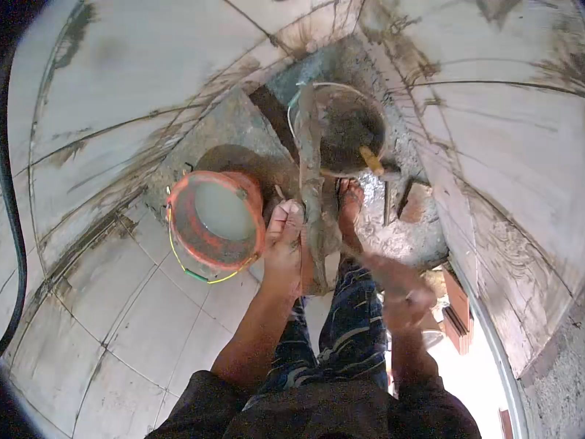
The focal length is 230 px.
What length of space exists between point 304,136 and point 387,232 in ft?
2.653

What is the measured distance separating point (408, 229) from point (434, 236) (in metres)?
0.143

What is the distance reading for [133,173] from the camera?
0.544 metres

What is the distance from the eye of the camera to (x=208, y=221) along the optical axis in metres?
0.650

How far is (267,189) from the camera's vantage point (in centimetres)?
66.4

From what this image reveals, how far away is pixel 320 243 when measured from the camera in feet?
0.952

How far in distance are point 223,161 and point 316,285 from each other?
0.525m

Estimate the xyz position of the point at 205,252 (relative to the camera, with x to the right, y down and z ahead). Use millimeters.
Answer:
(-273, 101, 660)

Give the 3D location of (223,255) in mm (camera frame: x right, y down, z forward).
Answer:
(-212, 110, 658)

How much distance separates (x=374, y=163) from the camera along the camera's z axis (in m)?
0.593

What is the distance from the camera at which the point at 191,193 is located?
24.70 inches

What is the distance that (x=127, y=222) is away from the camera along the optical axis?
0.735m

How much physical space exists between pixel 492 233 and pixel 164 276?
1.049m

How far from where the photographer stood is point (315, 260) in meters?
0.285

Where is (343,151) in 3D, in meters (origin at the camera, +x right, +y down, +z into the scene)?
(0.171, -0.231, 0.728)

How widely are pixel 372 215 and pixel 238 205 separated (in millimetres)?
614

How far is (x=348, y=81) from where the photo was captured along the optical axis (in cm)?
70.3
